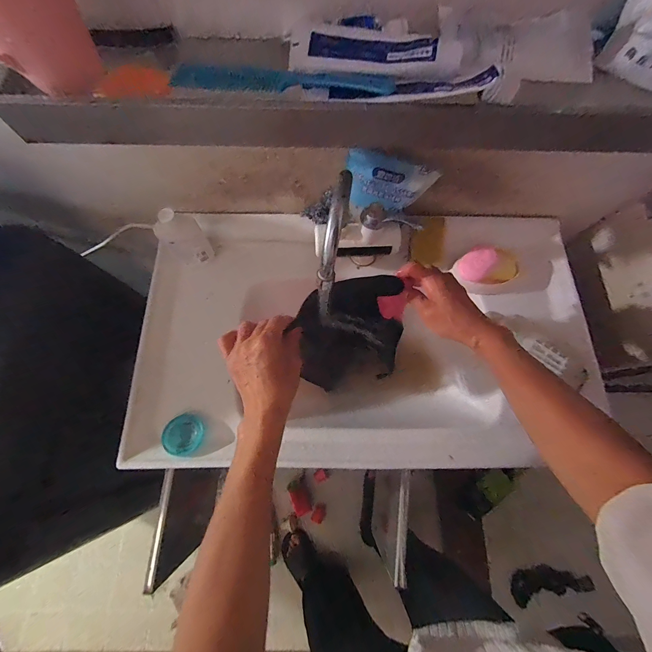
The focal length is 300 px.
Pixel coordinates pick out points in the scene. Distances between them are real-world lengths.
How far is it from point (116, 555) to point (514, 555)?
140.6cm

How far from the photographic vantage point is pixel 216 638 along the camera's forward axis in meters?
0.24

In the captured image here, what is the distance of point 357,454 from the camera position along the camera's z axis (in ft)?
1.54

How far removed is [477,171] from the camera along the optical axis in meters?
0.50

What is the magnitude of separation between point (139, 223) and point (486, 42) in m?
0.61

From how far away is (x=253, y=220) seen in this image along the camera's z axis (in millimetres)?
579

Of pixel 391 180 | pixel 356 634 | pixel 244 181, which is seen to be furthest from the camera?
pixel 356 634

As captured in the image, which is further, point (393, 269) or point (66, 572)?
point (66, 572)

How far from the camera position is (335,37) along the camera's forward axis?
287mm

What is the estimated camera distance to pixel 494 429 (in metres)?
0.50

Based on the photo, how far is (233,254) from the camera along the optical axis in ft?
1.99

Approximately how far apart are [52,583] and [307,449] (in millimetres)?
1248

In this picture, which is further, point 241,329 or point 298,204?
point 298,204

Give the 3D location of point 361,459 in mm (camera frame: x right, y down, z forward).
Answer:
(55, 208, 466)

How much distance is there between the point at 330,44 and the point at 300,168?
0.22 meters

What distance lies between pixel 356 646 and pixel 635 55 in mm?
1466

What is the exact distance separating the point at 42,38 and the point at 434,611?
3.158 ft

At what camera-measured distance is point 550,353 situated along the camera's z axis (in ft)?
1.53

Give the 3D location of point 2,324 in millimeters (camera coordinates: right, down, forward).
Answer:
(-498, -3, 462)

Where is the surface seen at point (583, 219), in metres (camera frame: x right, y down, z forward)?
(0.518, -0.214, 0.604)

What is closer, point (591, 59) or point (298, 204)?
point (591, 59)

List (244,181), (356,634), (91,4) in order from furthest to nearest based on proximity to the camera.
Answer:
(356,634) > (244,181) > (91,4)

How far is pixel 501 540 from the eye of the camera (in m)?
1.06
